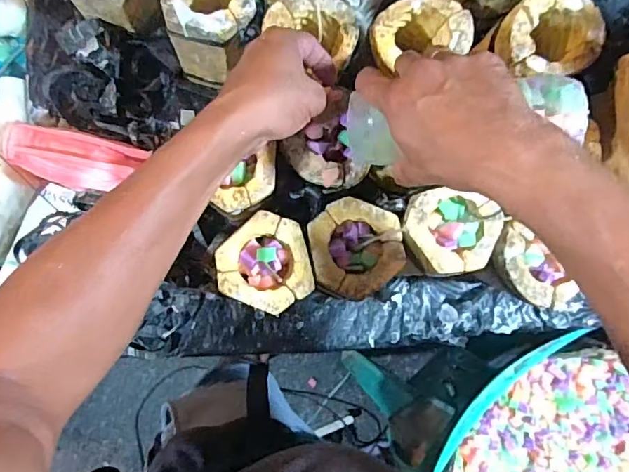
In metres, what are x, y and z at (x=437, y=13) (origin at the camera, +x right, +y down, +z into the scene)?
(0.115, -0.212, 0.481)

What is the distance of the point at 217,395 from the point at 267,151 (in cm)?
27.8

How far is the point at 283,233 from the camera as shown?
1.503 ft

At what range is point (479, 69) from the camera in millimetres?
348

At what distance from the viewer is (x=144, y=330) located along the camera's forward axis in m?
0.56

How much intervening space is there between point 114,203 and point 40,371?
11.5 cm

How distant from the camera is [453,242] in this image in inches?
19.05

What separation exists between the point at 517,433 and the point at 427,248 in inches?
20.78

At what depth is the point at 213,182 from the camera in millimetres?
357

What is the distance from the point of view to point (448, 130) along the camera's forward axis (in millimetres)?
330

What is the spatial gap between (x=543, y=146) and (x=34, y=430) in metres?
0.34

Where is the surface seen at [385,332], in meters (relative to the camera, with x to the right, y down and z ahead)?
(0.084, 0.117, 0.614)

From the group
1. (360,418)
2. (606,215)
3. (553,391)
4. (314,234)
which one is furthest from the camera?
(360,418)

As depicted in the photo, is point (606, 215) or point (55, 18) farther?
point (55, 18)

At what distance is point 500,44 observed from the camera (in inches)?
19.38

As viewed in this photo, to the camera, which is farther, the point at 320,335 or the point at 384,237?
the point at 320,335

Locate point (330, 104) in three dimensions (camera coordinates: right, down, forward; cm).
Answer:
(1.3, -12.0, 45.1)

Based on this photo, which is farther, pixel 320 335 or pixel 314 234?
pixel 320 335

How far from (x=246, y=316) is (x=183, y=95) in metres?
0.28

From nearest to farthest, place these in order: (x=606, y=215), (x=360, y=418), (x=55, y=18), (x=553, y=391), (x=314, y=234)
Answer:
(x=606, y=215)
(x=314, y=234)
(x=55, y=18)
(x=553, y=391)
(x=360, y=418)

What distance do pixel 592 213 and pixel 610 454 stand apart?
785 millimetres

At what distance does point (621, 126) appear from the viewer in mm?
512

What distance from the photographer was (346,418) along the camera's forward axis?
4.228 ft
